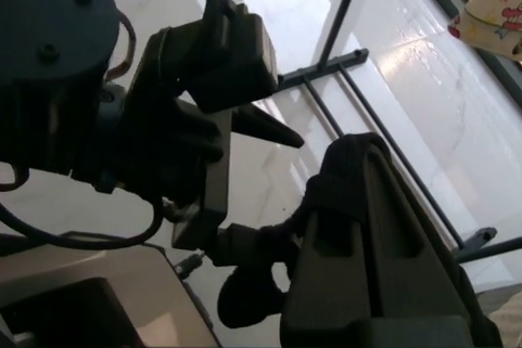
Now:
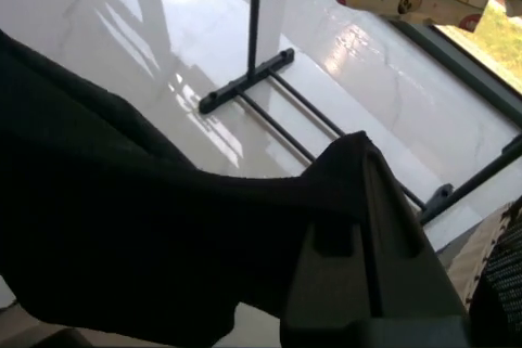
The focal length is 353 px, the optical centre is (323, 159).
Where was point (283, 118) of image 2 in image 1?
[342, 118]
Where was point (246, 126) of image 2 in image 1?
[303, 117]
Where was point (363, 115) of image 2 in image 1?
[421, 134]
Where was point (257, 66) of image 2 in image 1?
[330, 59]
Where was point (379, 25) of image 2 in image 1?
[459, 46]
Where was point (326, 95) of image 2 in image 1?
[389, 105]
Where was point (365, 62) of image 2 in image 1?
[436, 80]
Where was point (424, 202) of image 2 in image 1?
[463, 239]
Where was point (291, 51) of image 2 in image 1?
[365, 52]
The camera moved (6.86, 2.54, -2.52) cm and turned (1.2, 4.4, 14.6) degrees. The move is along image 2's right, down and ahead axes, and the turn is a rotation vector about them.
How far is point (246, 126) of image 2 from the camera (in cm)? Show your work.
In image 1: (303, 117)
Lens distortion: small
Without the rotation = (303, 117) rotated by (-1.2, -4.4, -14.6) degrees = (267, 134)
Disparity in x = 267 - 246 = 21 px
Pixels from centre = 267 - 323 = -56 px
Depth = (focal length * move right - pixels from centre * move ahead) / disparity = (353 * 6.86 - (-56) * (-2.52)) / 21 = (2421.58 - 141.12) / 21 = 2280.46 / 21 = 108.6 cm
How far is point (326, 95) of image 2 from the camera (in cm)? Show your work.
In image 1: (389, 105)
Lens distortion: small
Without the rotation = (389, 105) rotated by (-1.2, -4.4, -14.6) degrees = (347, 102)
Disparity in x = 347 - 326 = 21 px
Pixels from centre = 347 - 323 = 24 px
Depth = (focal length * move right - pixels from centre * move ahead) / disparity = (353 * 6.86 - 24 * (-2.52)) / 21 = (2421.58 - (-60.48)) / 21 = 2482.06 / 21 = 118.2 cm
